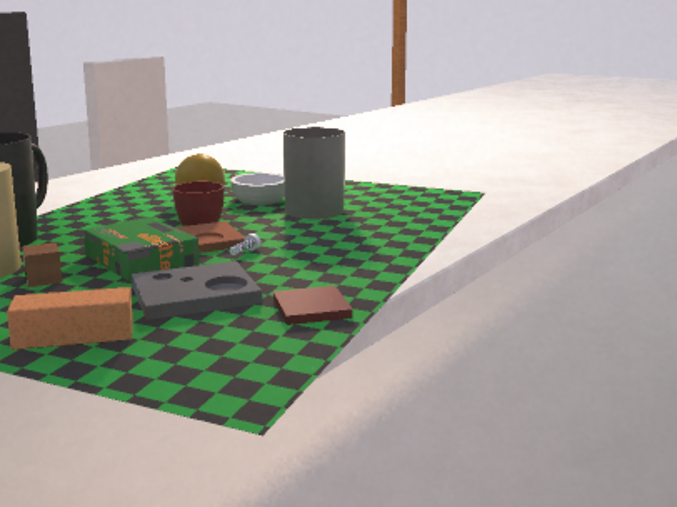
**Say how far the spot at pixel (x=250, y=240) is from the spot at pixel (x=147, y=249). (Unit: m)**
0.106 m

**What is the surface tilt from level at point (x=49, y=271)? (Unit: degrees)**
90 degrees

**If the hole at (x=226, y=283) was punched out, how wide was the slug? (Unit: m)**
0.034 m

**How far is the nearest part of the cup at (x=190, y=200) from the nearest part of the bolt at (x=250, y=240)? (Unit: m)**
0.080 m

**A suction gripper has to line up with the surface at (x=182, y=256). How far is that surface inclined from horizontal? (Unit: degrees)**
90 degrees

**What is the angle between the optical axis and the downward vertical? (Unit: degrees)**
71 degrees

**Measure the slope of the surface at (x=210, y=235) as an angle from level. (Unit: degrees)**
2 degrees

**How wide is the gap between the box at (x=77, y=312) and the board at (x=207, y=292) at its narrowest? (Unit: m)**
0.011 m

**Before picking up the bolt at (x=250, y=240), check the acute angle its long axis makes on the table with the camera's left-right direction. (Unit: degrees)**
62 degrees

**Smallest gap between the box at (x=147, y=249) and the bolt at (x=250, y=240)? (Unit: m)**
0.030 m

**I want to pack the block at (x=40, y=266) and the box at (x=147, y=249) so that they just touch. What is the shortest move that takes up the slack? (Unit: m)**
0.036 m

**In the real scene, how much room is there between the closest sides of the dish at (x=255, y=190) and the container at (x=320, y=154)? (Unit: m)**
0.014 m

